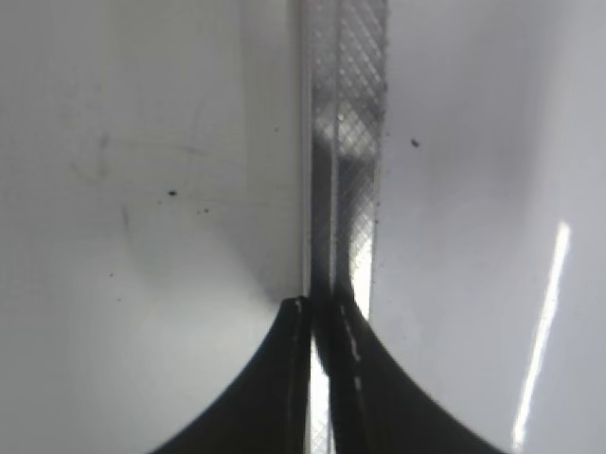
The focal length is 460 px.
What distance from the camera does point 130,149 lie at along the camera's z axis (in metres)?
0.106

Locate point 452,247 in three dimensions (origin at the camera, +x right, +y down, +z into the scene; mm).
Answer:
(38, 9, 119)

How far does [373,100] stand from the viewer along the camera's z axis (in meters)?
0.105

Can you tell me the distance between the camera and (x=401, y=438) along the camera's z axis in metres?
0.064

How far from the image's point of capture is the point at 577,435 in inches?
6.02

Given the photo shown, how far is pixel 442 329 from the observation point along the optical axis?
12.9cm

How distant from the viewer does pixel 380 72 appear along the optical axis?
0.104m

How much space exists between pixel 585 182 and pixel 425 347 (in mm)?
62

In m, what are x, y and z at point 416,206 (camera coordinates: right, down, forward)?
(0.028, -0.001, 0.113)

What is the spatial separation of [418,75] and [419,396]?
69 mm

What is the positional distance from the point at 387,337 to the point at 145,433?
7.8 cm

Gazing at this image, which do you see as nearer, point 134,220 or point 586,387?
point 134,220

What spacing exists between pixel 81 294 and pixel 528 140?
0.392 ft

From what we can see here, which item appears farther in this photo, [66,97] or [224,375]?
[224,375]

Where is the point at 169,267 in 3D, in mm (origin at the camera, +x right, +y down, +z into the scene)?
(-34, 14, 118)

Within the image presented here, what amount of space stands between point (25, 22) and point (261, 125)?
0.053m

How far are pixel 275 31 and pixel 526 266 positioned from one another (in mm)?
88

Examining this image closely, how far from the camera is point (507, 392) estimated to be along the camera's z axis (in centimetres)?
14.3

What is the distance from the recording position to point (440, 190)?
116mm

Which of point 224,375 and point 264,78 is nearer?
point 264,78

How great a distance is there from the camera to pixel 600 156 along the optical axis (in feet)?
0.404
